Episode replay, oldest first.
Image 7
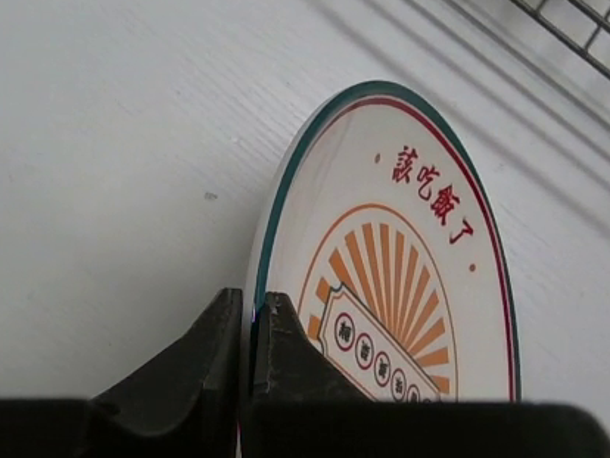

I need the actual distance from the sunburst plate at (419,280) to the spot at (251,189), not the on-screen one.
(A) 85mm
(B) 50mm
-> (A)
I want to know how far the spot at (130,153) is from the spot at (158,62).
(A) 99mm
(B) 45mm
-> (B)
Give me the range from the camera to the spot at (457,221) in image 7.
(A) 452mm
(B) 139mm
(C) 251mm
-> (C)
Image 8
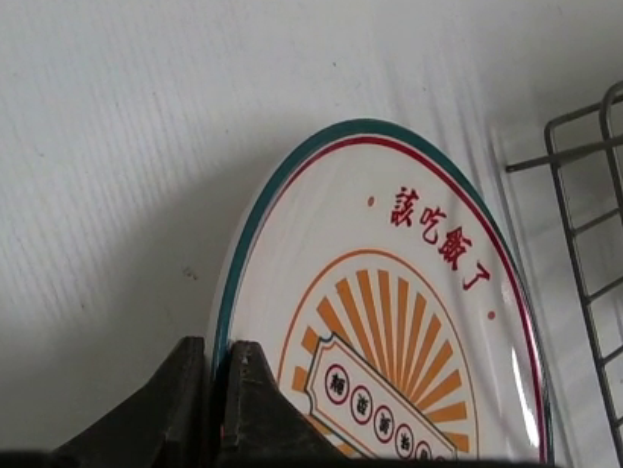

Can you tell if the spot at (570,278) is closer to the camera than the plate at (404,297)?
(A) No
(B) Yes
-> (A)
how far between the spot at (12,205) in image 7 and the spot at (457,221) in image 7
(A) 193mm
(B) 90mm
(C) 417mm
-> (A)
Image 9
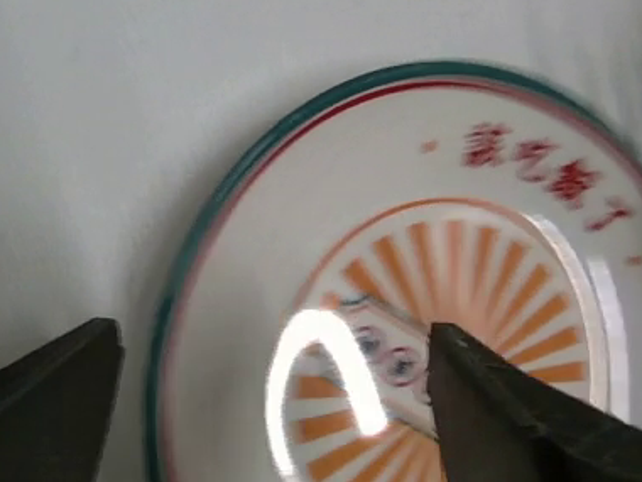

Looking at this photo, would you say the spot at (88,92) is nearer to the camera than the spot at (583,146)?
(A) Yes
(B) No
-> (A)
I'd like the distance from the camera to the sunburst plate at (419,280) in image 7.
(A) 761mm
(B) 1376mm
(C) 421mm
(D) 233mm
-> (D)
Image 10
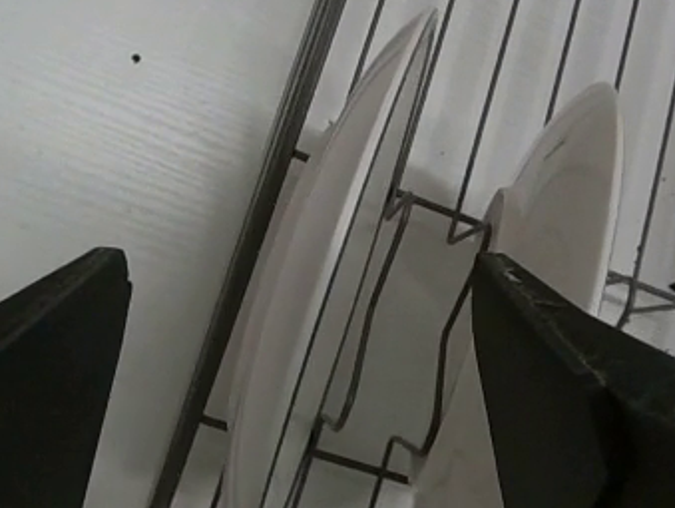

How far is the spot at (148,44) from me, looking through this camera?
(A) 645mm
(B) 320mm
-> (B)
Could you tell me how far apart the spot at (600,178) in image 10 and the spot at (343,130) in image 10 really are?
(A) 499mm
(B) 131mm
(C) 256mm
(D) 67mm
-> (D)
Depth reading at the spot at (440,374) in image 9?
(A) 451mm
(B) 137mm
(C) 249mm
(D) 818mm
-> (B)
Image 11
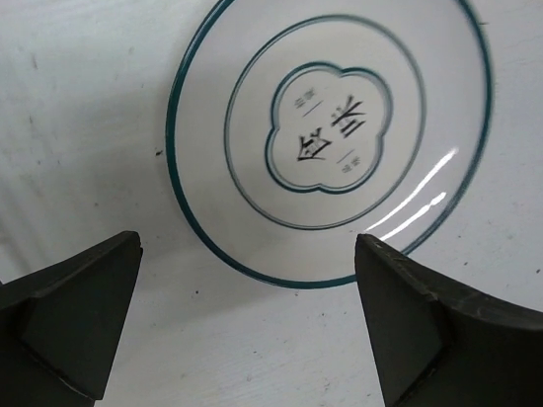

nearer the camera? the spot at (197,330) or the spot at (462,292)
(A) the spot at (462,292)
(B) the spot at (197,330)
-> (A)
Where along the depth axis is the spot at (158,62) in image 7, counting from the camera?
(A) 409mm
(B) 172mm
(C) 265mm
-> (C)
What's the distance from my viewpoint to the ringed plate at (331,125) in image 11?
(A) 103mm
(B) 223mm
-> (B)
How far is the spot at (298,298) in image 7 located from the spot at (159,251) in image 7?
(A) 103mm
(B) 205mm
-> (A)
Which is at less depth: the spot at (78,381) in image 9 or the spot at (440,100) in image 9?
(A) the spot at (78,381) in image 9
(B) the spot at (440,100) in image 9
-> (A)
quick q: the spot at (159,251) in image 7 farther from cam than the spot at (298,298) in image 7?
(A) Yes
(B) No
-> (A)
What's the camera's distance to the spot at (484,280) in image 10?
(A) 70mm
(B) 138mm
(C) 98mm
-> (B)
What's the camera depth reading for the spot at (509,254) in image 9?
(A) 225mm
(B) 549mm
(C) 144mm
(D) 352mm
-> (A)
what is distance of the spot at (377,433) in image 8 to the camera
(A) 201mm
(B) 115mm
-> (A)
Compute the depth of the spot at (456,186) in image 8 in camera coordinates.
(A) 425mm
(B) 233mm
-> (B)
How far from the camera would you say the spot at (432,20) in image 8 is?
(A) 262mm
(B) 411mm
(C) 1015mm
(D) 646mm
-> (A)
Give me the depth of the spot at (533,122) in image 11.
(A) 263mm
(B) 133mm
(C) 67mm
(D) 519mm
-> (A)
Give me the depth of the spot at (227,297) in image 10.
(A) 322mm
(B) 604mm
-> (A)
